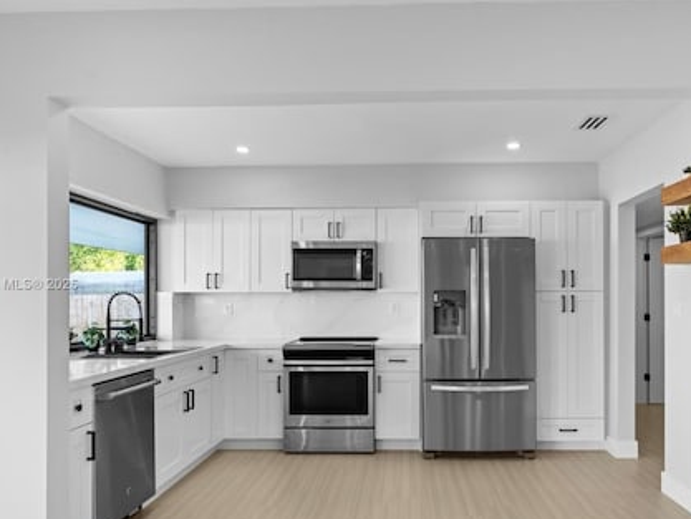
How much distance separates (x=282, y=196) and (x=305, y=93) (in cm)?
284

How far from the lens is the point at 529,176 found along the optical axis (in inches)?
202

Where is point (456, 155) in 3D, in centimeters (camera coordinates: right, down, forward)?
(92, -86, 482)

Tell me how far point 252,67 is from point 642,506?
3328 mm

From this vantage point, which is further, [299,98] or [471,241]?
[471,241]

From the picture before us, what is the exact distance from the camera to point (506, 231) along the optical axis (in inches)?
192

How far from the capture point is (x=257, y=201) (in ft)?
17.8

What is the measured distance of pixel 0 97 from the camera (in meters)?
2.70

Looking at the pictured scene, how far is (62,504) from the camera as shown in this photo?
2647mm

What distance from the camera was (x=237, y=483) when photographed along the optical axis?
413cm

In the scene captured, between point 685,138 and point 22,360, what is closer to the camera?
point 22,360

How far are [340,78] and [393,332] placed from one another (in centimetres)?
328

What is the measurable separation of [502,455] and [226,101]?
3.54 metres

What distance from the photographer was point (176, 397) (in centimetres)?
416

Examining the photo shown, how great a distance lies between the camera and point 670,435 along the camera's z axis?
3660 mm

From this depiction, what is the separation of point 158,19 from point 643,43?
206cm

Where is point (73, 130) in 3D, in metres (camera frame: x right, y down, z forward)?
(-1.72, -0.82, 3.97)

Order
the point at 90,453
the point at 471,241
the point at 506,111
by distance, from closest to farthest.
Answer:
1. the point at 90,453
2. the point at 506,111
3. the point at 471,241

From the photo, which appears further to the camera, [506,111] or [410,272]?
[410,272]

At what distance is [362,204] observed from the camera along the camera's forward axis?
17.4ft

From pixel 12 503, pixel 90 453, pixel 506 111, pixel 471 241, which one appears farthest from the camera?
pixel 471 241

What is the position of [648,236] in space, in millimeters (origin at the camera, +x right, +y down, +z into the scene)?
(3808, -292, 7096)

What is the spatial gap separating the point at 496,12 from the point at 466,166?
2773mm
